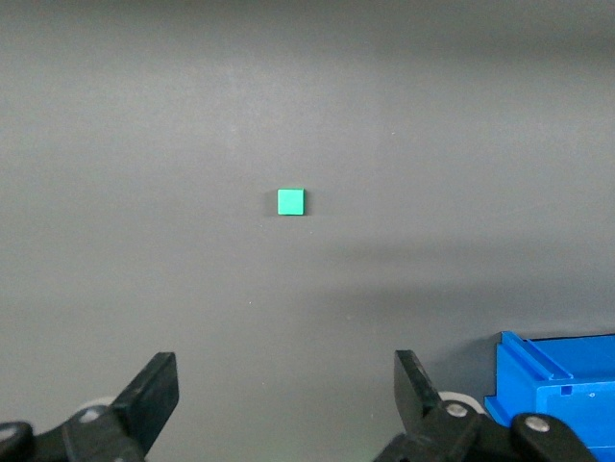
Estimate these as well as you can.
[request] By how much should the gripper move forward to bring its tips level with the green cube?
[reply] 39.7 centimeters
[request] For pointing straight at the green cube, is the needed shift up or down in the camera frame?
[reply] Up
